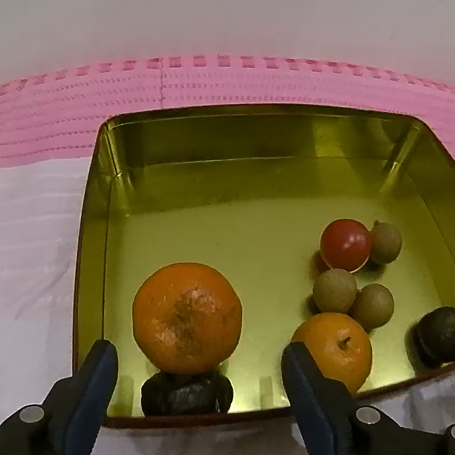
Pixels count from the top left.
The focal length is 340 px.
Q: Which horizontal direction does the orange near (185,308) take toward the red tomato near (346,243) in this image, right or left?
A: Right
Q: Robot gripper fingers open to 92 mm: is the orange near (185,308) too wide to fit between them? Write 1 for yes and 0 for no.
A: 0
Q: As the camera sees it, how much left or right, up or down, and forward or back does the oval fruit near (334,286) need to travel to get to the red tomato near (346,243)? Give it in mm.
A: 13 mm to the right, 22 mm up, 13 mm forward
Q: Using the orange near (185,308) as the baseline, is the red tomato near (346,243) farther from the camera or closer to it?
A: Farther
